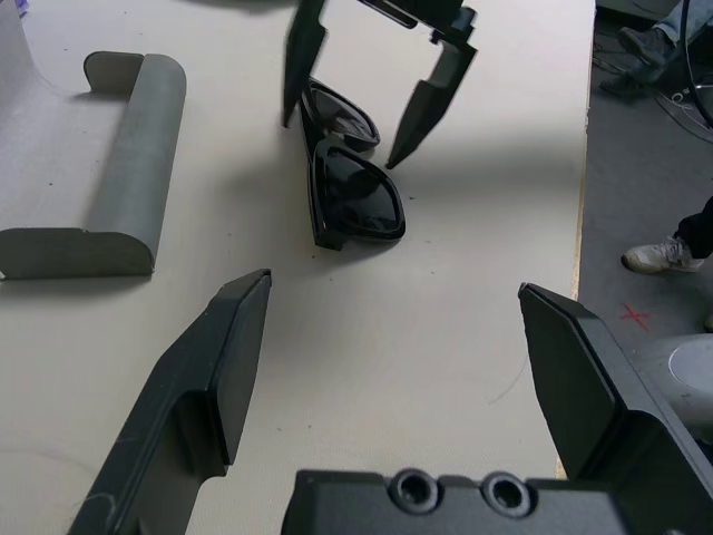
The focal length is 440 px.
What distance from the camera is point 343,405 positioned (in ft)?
0.556

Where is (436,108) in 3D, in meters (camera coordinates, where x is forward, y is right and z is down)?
(0.261, 0.048, -0.097)

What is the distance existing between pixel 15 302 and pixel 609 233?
1.656m

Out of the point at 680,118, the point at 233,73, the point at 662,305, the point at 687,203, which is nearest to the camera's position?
the point at 233,73

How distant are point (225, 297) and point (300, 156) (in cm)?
18.8

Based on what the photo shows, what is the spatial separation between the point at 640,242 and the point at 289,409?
5.395 feet

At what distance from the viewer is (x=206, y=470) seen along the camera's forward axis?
3.46 inches

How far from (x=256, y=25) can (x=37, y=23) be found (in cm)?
16.8

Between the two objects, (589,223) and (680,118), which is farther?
(680,118)

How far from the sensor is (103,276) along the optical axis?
195 millimetres

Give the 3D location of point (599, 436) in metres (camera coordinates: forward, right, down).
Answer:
(0.082, 0.046, 0.031)

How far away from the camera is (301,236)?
22.9 cm

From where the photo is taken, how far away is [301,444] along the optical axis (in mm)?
157

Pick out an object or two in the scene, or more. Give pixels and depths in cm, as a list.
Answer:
- bridge (341, 139): 26.5 cm

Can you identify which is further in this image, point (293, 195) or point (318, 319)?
point (293, 195)

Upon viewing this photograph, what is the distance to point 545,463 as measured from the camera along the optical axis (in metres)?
0.165

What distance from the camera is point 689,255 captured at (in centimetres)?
140.2

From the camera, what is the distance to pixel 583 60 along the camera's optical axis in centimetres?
44.8
